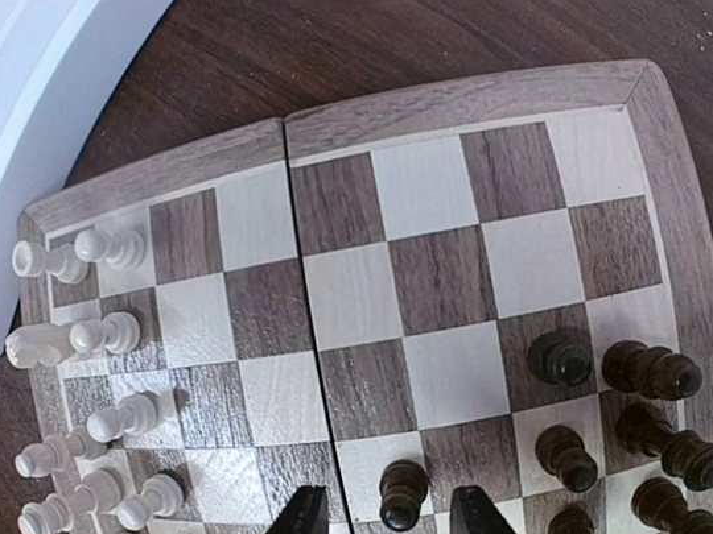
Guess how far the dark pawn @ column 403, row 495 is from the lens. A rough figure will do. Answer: ~11 cm.
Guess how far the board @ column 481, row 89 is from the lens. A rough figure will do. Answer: ~14 cm.
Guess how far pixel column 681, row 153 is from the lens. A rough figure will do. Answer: ~13 cm.
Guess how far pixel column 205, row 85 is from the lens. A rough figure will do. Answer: ~19 cm.
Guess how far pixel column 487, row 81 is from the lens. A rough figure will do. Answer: ~14 cm.
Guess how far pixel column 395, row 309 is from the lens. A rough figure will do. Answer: ~14 cm.
